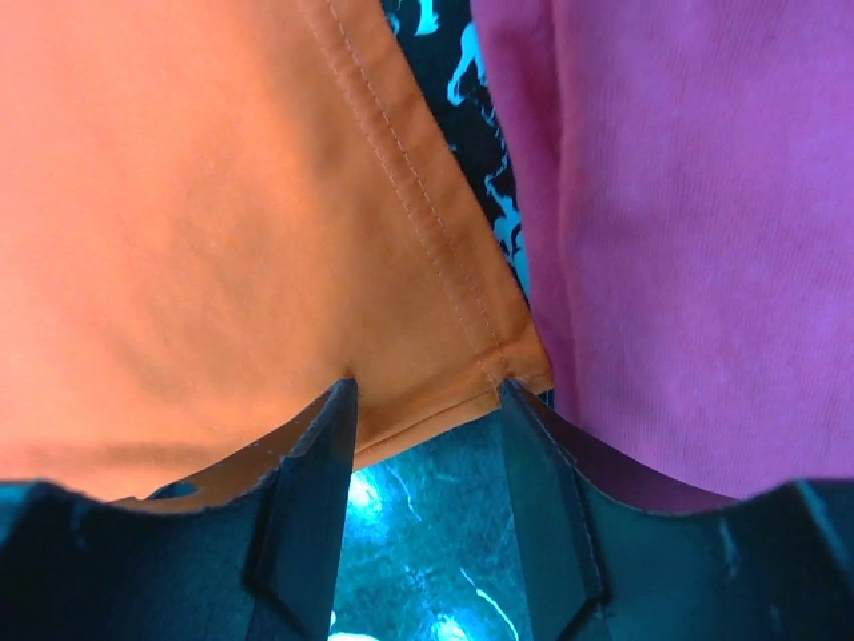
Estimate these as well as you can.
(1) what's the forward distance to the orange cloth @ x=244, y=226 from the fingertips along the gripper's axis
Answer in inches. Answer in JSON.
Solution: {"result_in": 1.1}
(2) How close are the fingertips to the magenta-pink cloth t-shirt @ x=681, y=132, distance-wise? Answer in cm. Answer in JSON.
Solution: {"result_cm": 9.7}
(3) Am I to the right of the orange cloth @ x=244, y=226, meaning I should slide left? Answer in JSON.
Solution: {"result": true}
